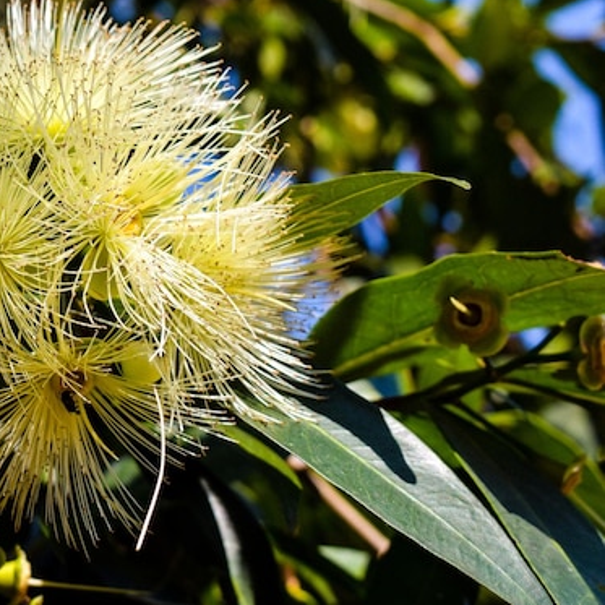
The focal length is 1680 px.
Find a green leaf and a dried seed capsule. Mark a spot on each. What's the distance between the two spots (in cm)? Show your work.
Green leaf: pixel (352, 198), depth ≈ 31.2 cm
Dried seed capsule: pixel (472, 320), depth ≈ 32.8 cm
Gap in the image plane ≈ 3.5 cm
Depth gap = 32.8 - 31.2 = 1.6 cm
Distance = √(gap in the image plane² + depth gap²) = √(3.5² + 1.6²) = 3.8 cm
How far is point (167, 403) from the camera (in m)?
0.294
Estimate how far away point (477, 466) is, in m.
0.322
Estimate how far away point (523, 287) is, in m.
0.328
